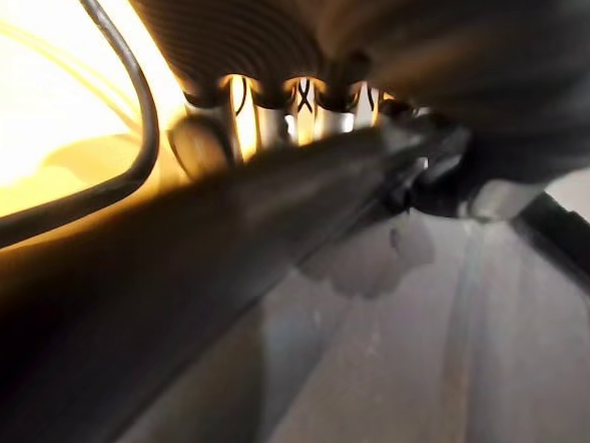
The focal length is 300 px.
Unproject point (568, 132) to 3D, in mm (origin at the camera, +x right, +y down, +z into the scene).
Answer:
(45, -15, 49)

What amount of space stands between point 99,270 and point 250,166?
34 mm

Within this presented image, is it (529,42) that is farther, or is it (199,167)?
(199,167)

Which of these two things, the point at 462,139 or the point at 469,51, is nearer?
the point at 469,51

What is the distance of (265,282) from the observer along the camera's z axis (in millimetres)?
70

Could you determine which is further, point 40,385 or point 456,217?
point 456,217

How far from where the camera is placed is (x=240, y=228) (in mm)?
64

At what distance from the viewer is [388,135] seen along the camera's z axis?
0.248 ft

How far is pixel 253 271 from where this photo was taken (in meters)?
0.067

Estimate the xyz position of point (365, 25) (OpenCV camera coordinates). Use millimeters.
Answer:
(11, -29, 46)

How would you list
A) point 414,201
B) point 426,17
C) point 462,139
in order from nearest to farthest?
1. point 426,17
2. point 462,139
3. point 414,201

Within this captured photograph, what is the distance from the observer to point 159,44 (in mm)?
65

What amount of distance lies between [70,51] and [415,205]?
0.160 meters

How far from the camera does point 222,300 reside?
2.43 inches

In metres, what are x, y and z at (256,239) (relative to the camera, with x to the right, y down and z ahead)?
(-0.008, 0.004, 0.067)

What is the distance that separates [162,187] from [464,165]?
10.1 cm

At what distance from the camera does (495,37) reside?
41 mm

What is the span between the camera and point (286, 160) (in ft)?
0.229

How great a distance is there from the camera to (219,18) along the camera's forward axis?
0.184 feet

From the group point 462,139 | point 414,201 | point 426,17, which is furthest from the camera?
point 414,201

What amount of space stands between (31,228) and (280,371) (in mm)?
80

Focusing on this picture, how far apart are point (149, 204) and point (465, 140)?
0.069 meters

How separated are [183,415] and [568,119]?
11.1cm
